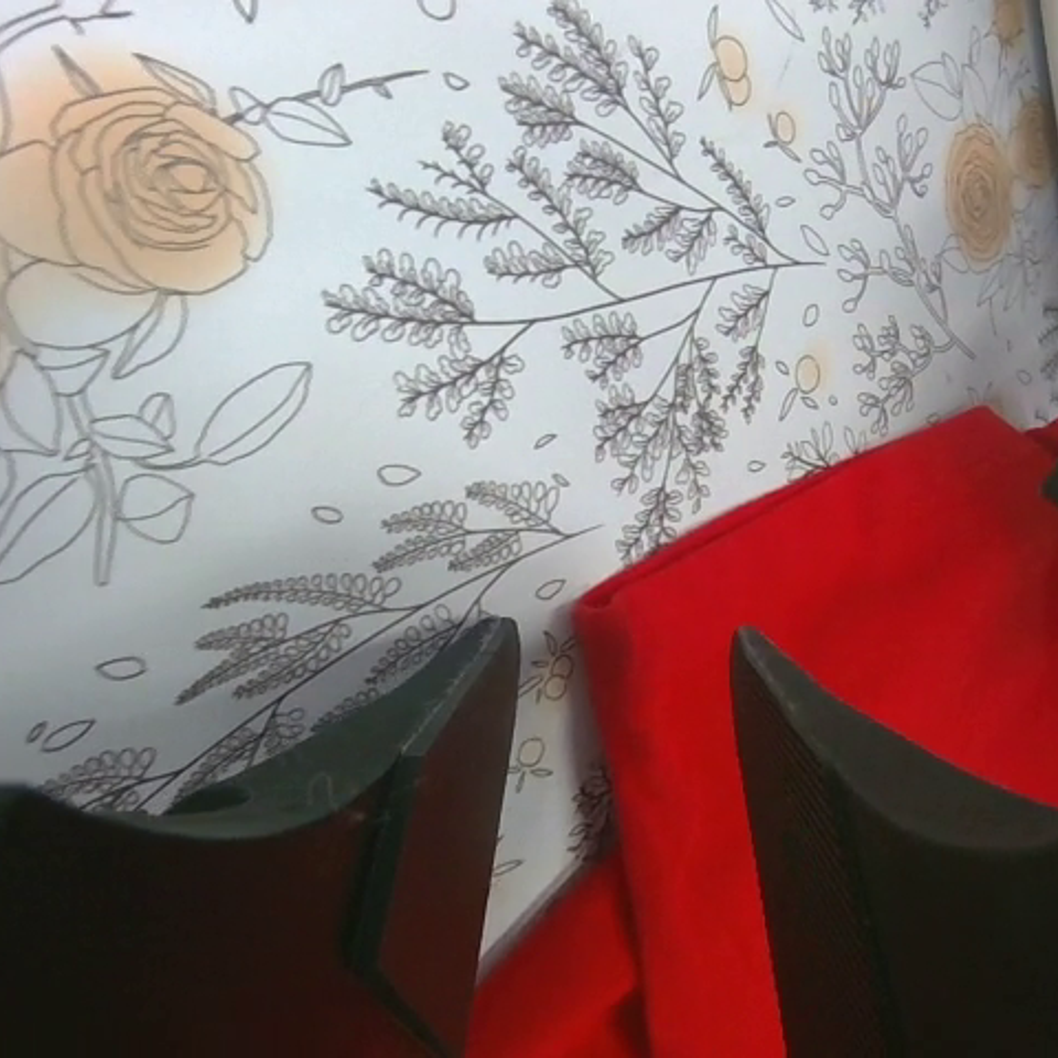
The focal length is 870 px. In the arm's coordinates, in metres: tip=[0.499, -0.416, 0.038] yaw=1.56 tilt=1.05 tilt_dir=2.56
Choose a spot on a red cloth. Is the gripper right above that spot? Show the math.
Red cloth: pixel (918, 574)
Where the gripper would land: (560, 630)
Offset right in the picture ≈ 0.103 m
Offset up in the picture ≈ 0.005 m
Picture right, in the arm's axes = (cos(yaw), sin(yaw)) = (cos(1.56), sin(1.56)) = (0.011, 1.000)
Picture up, in the arm's axes = (-sin(yaw), cos(yaw)) = (-1.000, 0.011)
Move = offset right * picture right + offset up * picture up = 0.103 * (0.011, 1.000) + 0.005 * (-1.000, 0.011) = (-0.004, 0.103) m
New position = tip + move = (0.499, -0.416) + (-0.004, 0.103) = (0.495, -0.313) m
Distance to move = sqrt((-0.004)^2 + 0.103^2) = 0.103 m
Lined up (within 0.02 m)? 0.103 >= 0.02, so no
